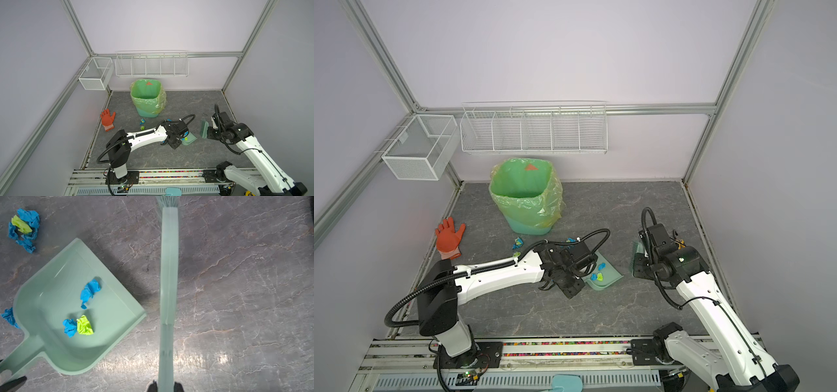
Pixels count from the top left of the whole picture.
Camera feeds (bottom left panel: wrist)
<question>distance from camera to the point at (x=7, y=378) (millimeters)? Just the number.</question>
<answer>201</answer>
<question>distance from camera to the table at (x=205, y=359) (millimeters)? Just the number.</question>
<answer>251</answer>
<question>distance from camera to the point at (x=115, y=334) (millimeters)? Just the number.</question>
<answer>249</answer>
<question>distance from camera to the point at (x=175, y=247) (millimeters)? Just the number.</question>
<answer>92</answer>
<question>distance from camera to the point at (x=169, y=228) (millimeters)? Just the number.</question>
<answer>96</answer>
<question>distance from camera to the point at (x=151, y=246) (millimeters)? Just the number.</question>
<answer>262</answer>
